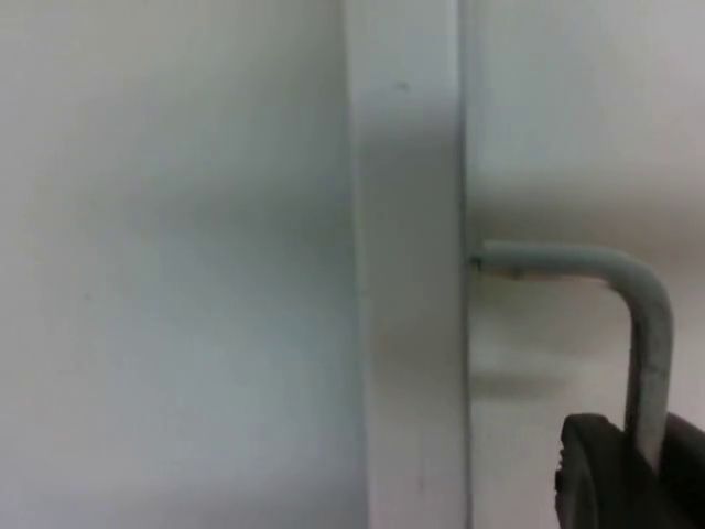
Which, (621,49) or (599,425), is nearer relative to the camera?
(599,425)

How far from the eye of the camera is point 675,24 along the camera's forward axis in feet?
0.429

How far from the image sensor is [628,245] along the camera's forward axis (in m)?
0.142

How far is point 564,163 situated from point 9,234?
5.65 inches

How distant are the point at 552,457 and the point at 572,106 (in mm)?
78

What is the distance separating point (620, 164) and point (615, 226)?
13 millimetres

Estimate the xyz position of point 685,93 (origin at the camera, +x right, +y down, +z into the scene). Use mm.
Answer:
(64, -36, 132)

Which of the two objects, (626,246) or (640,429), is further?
(626,246)

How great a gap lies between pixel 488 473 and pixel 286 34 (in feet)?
0.364

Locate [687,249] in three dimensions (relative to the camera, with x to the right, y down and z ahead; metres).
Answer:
(0.067, -0.006, 0.139)

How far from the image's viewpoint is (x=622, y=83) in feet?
0.443

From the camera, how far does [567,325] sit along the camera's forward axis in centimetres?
14.7

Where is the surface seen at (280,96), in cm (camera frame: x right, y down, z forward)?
(-1.7, -4.1, 15.4)

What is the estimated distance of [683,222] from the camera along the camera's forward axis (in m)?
0.138

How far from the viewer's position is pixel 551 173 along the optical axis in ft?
0.466

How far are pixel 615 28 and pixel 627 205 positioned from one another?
35 mm

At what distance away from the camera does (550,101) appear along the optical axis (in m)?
0.139

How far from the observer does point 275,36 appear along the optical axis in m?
0.152

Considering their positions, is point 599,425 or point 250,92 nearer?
point 599,425

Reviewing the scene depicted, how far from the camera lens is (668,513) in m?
0.085

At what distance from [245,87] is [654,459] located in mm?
113
